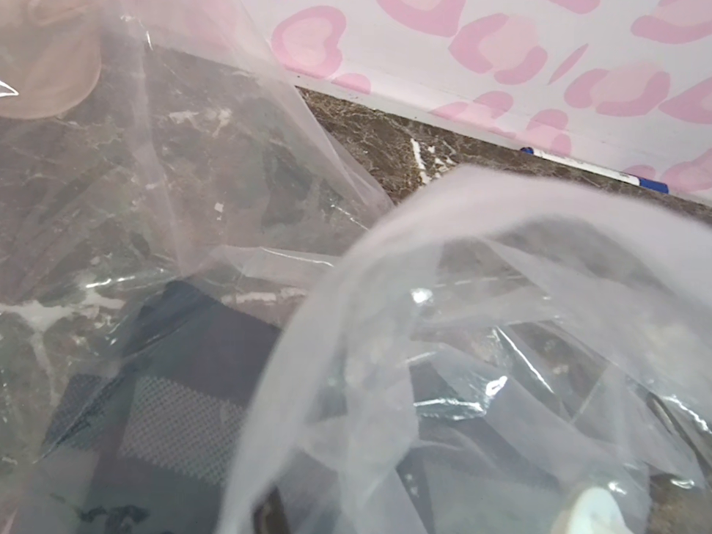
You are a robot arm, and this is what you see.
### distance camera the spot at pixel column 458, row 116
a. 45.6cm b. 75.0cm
a.

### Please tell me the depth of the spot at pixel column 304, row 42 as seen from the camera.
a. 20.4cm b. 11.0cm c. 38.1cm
c.

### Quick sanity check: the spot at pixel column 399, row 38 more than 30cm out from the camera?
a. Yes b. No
a.

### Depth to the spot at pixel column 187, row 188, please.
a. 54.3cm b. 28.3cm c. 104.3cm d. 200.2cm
b.

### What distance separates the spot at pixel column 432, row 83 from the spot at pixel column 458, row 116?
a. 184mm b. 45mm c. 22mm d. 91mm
b.

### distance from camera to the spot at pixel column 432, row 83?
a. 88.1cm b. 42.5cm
b.

